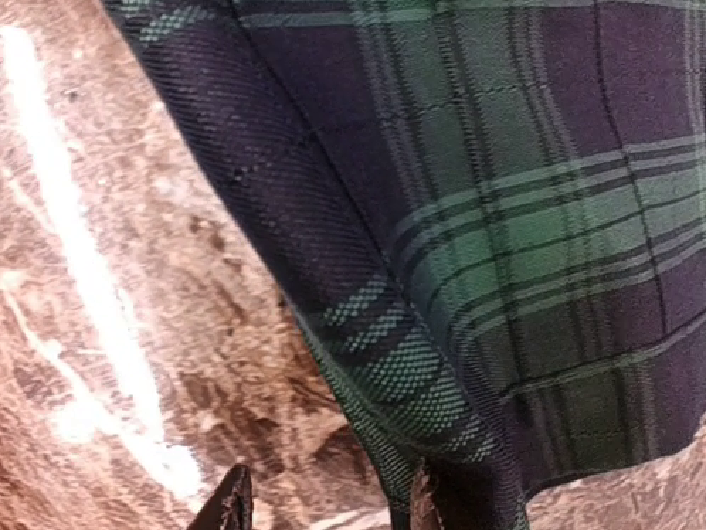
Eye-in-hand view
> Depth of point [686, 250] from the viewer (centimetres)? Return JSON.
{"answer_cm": 13.7}
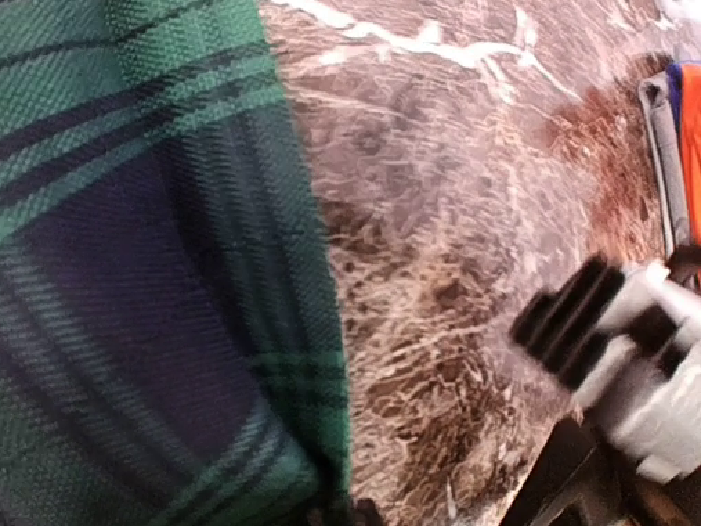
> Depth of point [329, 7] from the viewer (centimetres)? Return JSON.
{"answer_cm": 13.0}
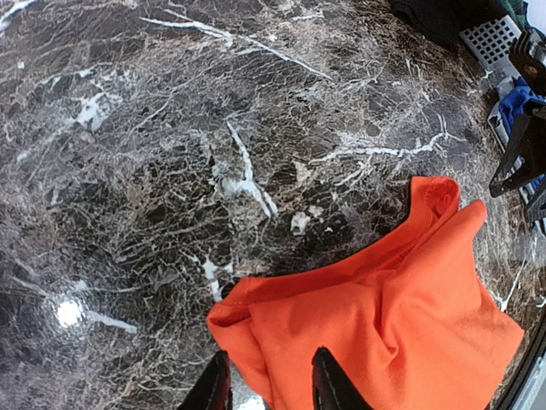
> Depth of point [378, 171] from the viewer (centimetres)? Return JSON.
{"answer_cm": 22.6}
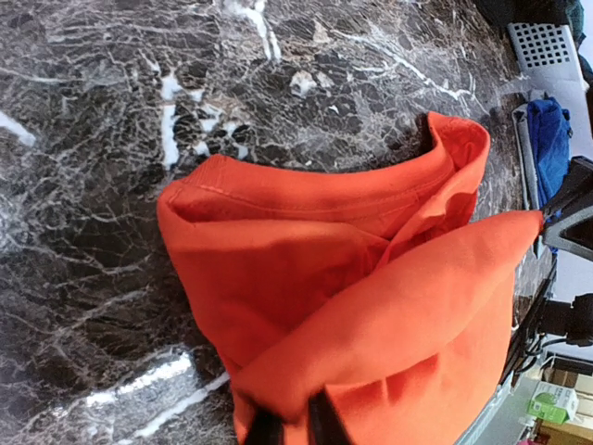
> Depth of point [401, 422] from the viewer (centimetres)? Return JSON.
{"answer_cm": 11.9}
